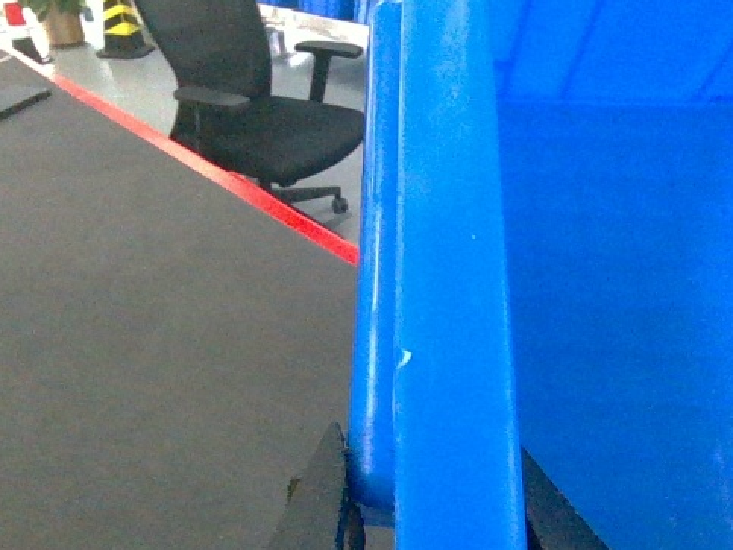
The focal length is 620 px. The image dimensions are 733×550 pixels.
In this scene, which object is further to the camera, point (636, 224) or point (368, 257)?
point (636, 224)

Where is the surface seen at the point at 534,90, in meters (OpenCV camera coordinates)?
(0.076, -0.083, 0.281)

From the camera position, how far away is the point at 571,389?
0.239 m

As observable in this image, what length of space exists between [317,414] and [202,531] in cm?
11.6

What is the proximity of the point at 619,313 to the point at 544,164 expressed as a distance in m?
0.077

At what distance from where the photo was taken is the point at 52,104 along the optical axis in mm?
1022

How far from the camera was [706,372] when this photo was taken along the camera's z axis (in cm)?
24.2

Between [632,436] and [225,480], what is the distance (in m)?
0.266

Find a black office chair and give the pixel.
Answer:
[248,96]

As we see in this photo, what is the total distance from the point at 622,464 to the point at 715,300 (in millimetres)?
84

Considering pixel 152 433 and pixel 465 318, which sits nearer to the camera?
pixel 465 318

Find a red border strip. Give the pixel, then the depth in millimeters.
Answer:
[217, 178], 816 millimeters

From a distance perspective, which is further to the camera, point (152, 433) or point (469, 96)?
point (152, 433)

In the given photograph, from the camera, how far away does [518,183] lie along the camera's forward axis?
0.913ft

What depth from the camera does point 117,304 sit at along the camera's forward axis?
0.573 m

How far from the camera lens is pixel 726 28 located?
25.3 centimetres

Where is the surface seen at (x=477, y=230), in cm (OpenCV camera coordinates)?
(1.5, -0.6, 8.4)

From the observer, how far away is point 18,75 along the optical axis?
1112 millimetres

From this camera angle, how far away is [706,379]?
0.241 m
